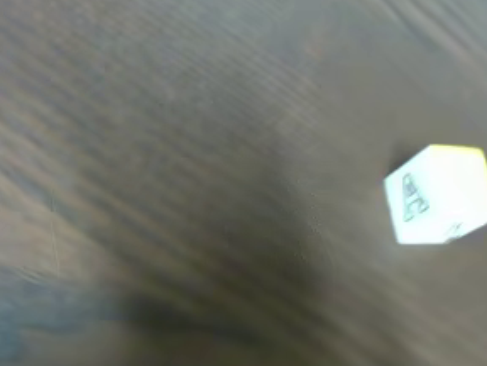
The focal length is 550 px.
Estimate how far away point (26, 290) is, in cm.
15.5
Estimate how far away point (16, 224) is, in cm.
15.9
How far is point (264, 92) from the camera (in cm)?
21.9
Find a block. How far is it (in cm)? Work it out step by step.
Position in the image: (440, 188)
Endpoints: (426, 148), (452, 239)
Size in the image = sqrt((452 - 426)^2 + (239 - 148)^2) = 95 px
Real size ≈ 3.9 cm
Distance = focal length * real size / size in the image = 550 * 3.9 / 95 = 22.6 cm
